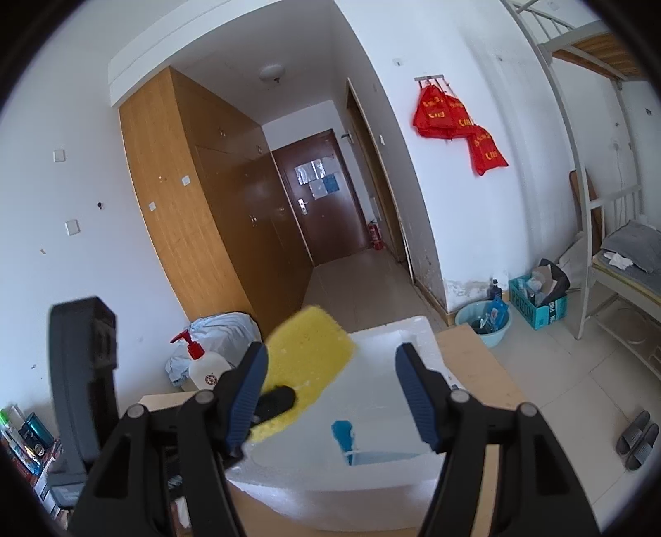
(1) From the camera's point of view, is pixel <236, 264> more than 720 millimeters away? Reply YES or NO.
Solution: YES
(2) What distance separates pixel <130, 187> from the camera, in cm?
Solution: 136.1 centimeters
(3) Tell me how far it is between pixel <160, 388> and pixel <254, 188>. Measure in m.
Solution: 2.049 meters
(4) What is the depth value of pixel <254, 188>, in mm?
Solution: 2425 millimeters
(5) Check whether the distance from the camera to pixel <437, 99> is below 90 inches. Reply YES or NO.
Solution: YES
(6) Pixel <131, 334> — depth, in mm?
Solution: 1159 millimeters
